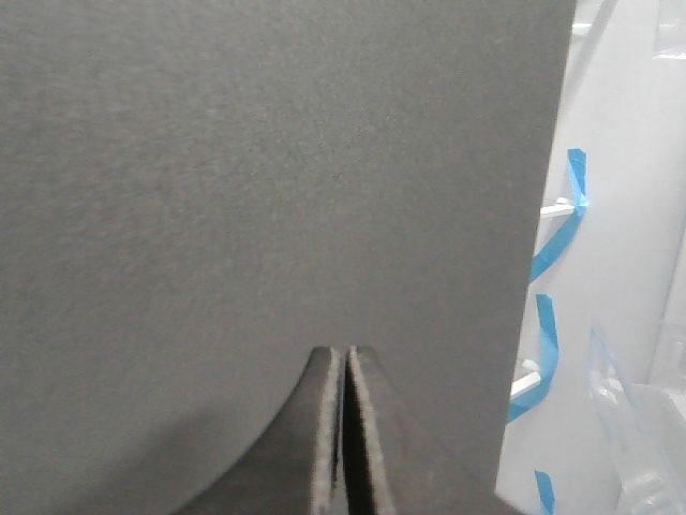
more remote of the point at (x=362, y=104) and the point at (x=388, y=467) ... the point at (x=362, y=104)
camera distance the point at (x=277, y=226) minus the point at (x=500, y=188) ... -7 cm
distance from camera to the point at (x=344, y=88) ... 22 cm
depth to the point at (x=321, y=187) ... 22 cm
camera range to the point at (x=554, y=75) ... 29 cm
